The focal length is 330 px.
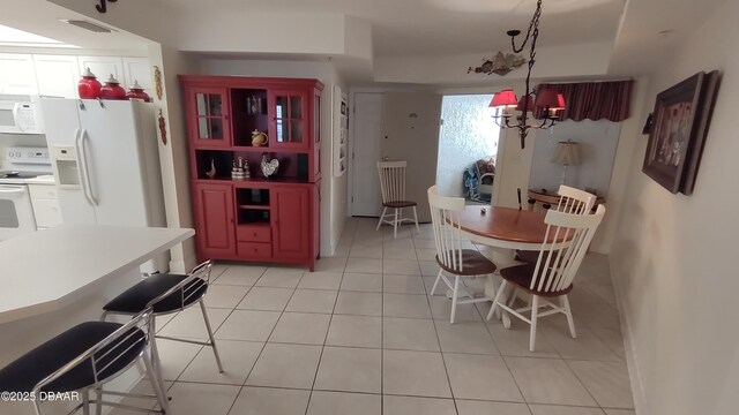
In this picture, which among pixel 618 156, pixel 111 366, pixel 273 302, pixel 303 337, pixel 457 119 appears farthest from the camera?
pixel 457 119

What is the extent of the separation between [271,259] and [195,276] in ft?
5.57

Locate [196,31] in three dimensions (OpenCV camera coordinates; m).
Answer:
(-1.50, -1.53, 2.87)

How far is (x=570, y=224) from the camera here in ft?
6.63

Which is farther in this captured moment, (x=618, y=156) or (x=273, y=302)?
(x=618, y=156)

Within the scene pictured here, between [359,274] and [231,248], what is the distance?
4.32 feet

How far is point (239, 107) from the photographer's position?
3.22 metres

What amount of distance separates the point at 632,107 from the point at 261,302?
4.33 meters

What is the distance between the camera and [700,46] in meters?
2.02

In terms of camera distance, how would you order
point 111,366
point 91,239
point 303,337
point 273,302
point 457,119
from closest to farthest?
point 111,366
point 91,239
point 303,337
point 273,302
point 457,119

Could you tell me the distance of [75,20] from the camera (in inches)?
83.3

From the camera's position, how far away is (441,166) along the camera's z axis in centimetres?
650

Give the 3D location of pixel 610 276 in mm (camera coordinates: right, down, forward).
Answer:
(2509, 716, 3434)

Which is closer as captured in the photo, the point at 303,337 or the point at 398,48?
the point at 303,337

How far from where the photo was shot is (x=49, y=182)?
3215mm

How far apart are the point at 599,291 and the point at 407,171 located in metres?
2.86

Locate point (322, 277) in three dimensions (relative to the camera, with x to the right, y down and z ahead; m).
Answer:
(-0.46, 0.69, 3.24)

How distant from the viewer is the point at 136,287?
165 centimetres

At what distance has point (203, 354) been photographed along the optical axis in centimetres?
212

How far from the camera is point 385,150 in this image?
5.02 m

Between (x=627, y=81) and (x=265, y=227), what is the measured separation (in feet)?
13.6

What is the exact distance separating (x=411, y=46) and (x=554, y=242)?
107 inches

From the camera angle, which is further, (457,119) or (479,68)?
(457,119)
